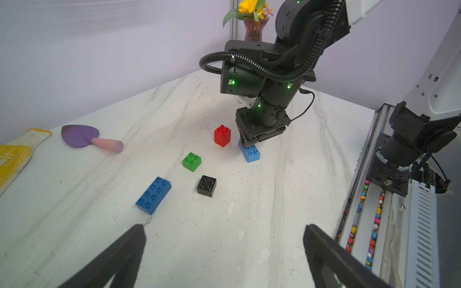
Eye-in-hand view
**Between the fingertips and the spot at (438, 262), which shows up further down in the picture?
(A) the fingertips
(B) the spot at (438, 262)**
B

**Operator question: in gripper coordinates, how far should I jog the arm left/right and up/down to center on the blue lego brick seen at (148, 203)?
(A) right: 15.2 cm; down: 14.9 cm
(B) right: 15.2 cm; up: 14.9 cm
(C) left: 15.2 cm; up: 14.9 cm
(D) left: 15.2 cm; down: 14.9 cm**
D

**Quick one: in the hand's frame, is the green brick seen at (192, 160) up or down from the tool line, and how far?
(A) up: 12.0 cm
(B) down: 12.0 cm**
B

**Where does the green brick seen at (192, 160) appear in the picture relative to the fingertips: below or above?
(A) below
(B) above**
B

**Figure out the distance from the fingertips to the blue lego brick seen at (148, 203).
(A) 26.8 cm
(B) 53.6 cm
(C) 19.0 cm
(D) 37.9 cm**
A

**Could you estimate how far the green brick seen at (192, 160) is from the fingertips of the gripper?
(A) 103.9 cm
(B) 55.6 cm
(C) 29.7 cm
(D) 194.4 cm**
C

